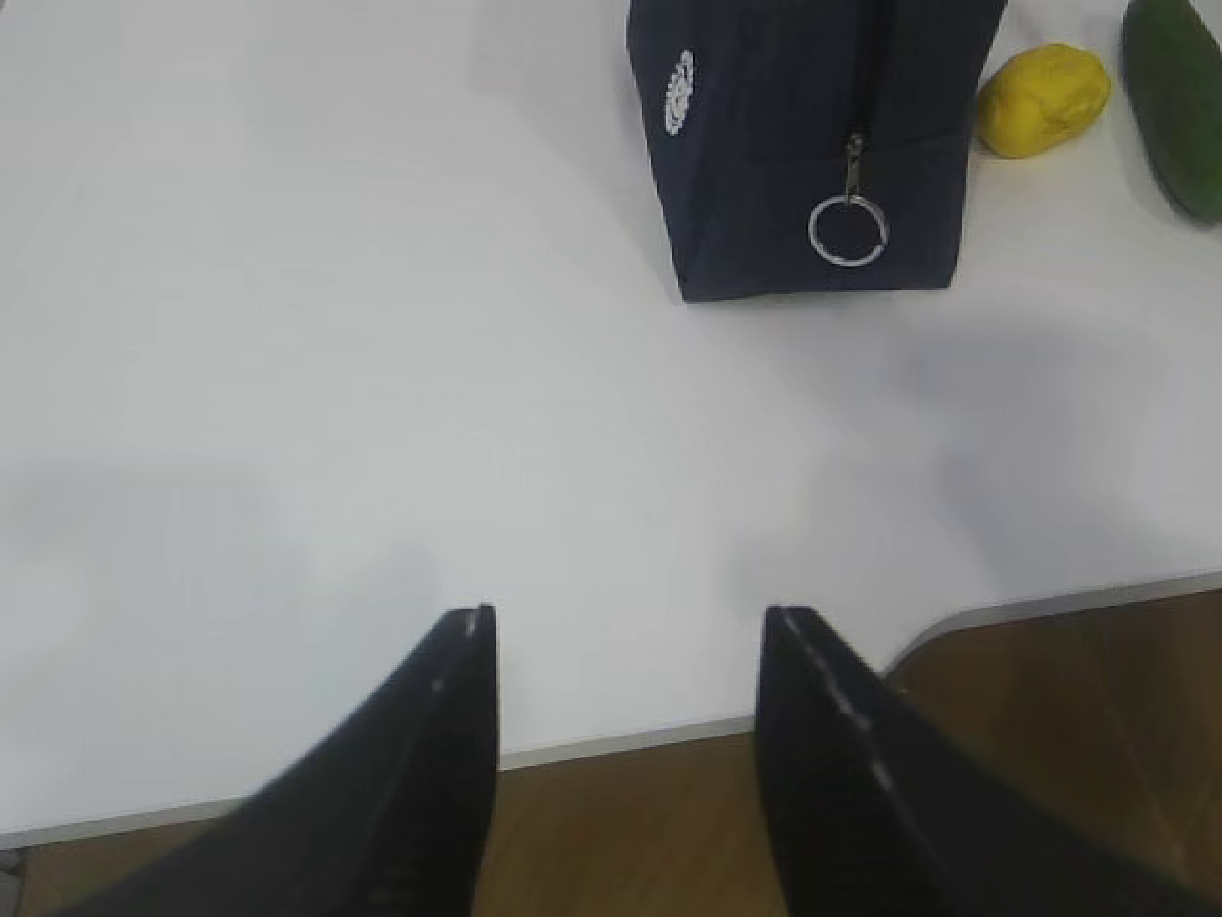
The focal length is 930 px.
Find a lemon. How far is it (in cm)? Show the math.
Location: (1051, 94)
Edge pixels: (1018, 55), (1062, 142)
Size in the image = √((1062 − 1018)² + (142 − 55)²) = 97 px
Real size ≈ 4.2 cm
Distance from the camera = focal length × real size ÷ size in the image = 930 × 4.2 ÷ 97 = 40.3 cm
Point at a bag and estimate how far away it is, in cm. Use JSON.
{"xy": [808, 123], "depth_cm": 31.0}
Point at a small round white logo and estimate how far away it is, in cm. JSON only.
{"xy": [680, 86], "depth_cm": 35.7}
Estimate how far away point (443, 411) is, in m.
0.373
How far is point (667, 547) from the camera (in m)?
0.339
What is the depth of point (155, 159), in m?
0.456
